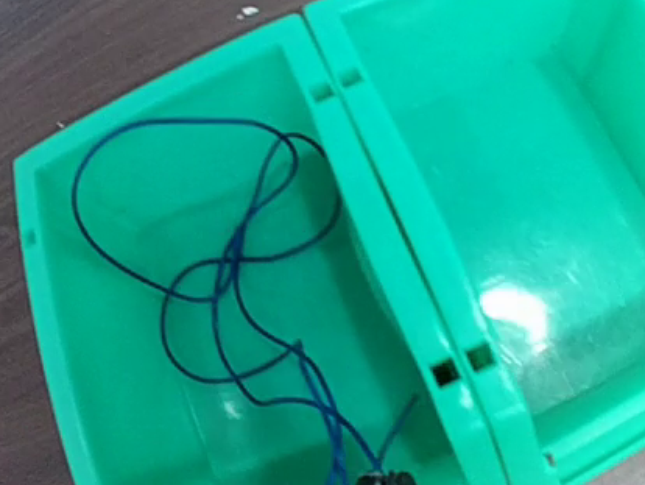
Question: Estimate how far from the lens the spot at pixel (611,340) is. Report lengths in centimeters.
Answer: 18.7

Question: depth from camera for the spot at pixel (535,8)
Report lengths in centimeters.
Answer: 18.6

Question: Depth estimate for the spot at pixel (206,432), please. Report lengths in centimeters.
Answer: 21.2

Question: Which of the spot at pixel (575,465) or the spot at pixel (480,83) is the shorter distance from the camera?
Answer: spot at pixel (575,465)

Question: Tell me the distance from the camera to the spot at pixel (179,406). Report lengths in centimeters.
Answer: 21.2

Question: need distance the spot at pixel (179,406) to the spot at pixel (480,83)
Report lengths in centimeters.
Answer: 19.6

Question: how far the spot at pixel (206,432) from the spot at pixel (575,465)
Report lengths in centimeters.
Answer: 14.7

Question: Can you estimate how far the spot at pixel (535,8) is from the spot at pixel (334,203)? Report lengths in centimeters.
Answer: 11.8

